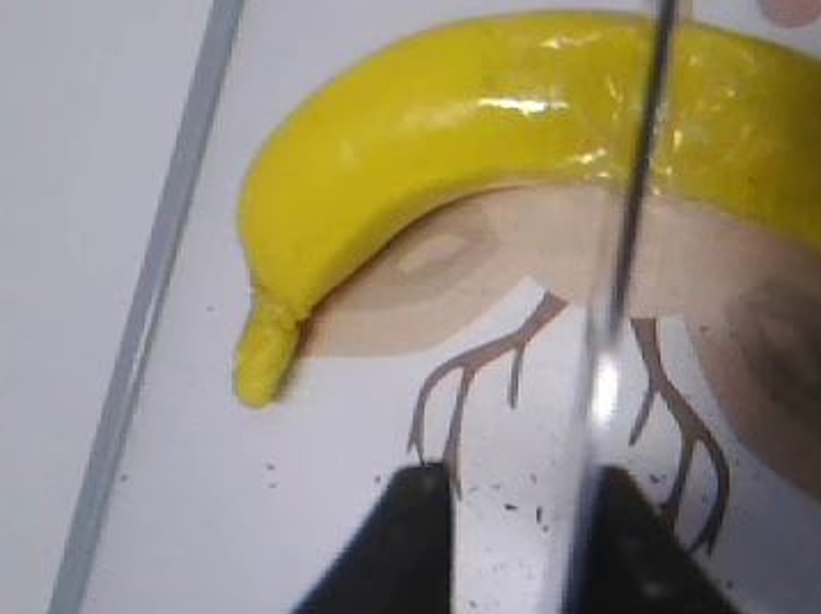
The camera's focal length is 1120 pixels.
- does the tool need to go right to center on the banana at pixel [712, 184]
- yes
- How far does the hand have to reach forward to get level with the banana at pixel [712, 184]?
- The banana at pixel [712, 184] lies ahead of the gripper tips, along the gripper axis, by 9.5 cm.
